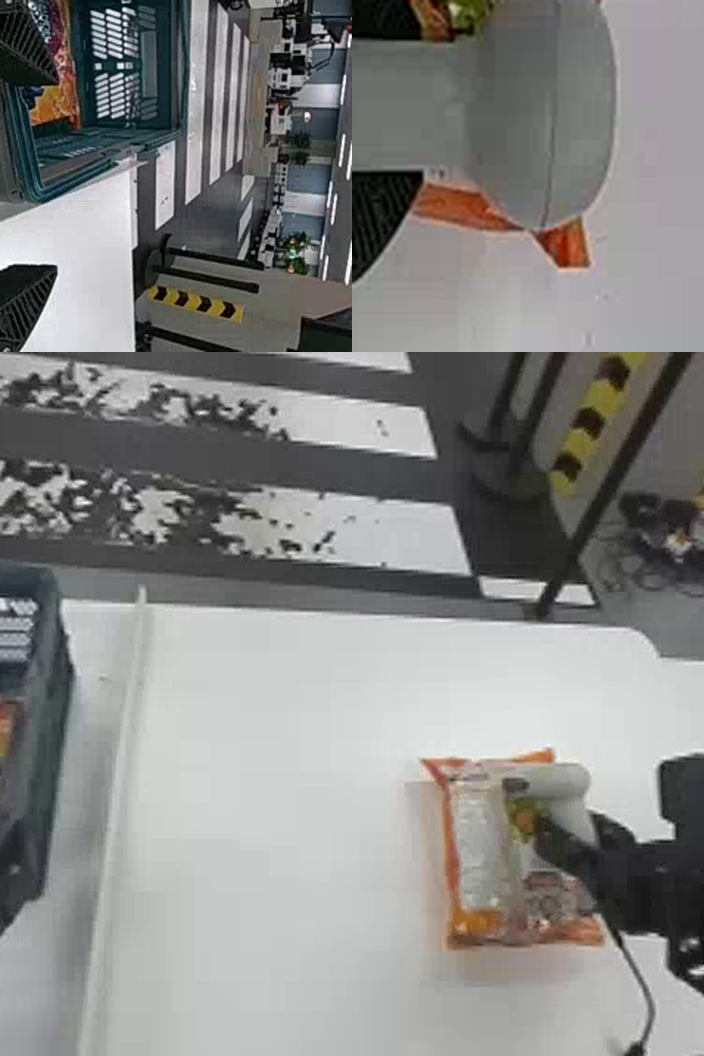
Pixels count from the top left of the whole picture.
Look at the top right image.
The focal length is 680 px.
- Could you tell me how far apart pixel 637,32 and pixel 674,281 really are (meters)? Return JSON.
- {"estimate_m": 0.148}
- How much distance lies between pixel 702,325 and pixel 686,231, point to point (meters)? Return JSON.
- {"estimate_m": 0.063}
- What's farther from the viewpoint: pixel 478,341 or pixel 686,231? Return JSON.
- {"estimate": "pixel 686,231"}
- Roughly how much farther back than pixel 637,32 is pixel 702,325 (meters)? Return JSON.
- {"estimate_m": 0.060}
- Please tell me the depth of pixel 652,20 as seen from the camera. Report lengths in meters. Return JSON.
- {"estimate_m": 0.363}
